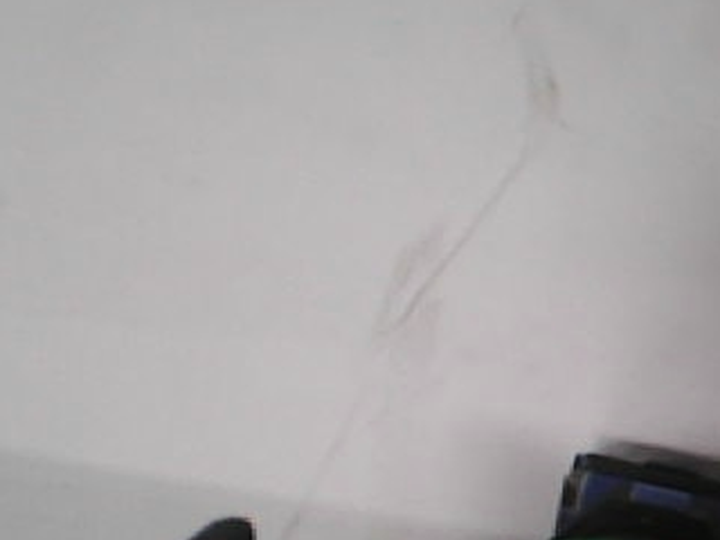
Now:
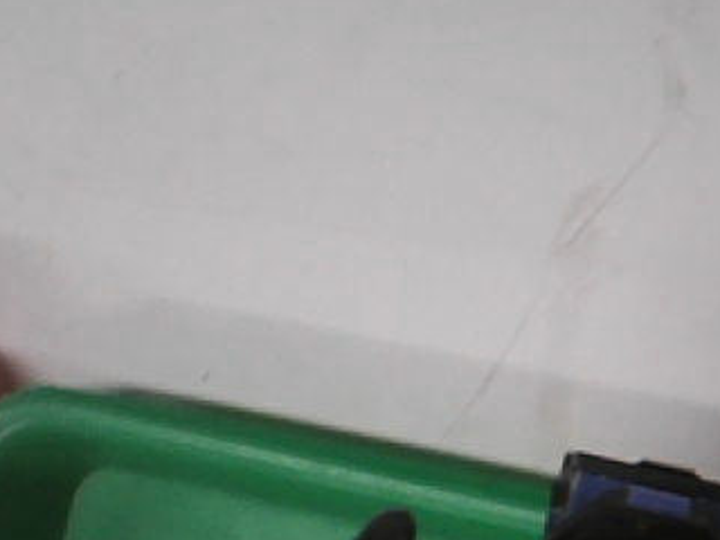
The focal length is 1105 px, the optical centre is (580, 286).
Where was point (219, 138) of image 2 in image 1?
out of view
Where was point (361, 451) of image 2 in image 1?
out of view
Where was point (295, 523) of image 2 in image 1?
out of view
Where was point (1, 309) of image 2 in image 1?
out of view
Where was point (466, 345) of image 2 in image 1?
[260, 474]
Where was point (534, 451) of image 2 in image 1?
out of view
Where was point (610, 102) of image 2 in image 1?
[451, 112]
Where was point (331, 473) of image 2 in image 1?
out of view
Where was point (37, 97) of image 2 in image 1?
out of view
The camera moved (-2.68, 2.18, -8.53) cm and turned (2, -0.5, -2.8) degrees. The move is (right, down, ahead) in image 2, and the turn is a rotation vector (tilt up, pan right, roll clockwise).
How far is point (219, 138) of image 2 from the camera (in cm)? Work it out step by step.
Same point in image 1: out of view, so can't triangulate
Depth ~ 29.3 cm
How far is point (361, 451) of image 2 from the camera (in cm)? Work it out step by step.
Same point in image 1: out of view, so can't triangulate
Depth ~ 25.4 cm
